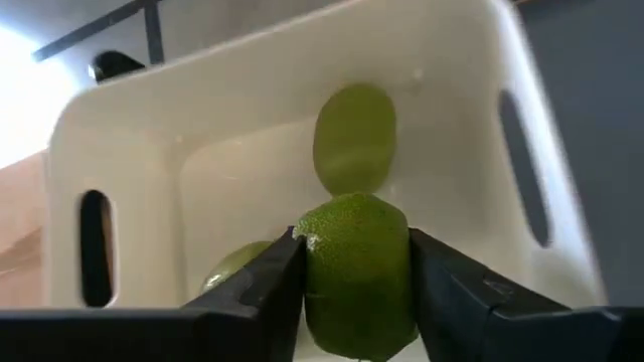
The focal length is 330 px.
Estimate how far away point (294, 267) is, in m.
0.081
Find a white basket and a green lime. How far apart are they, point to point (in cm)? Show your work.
White basket: pixel (184, 139), depth ≈ 20.3 cm
Green lime: pixel (360, 323), depth ≈ 8.6 cm
Difference in the image plane ≈ 11.7 cm
Depth difference = 20.3 - 8.6 = 11.7 cm
Distance = √(difference in the image plane² + depth difference²) = √(11.7² + 11.7²) = 16.5 cm
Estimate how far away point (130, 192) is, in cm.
18.8
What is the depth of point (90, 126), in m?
0.172
